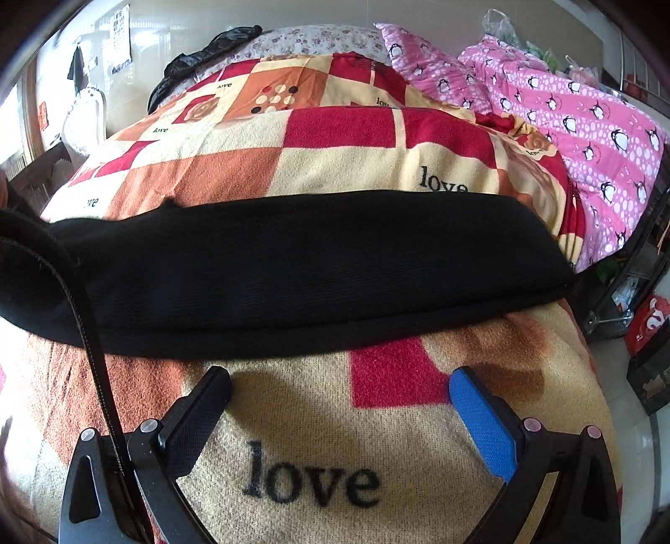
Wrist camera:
**Question:** distance camera the point at (255, 405)
Answer in a sentence.
**Answer:** The camera is separated from the point at (255, 405) by 103 mm.

**Question:** How far away does the blanket @ (335, 439) sit from the point where this was shot? Answer in a sentence.
**Answer:** The blanket @ (335, 439) sits 93 mm from the camera.

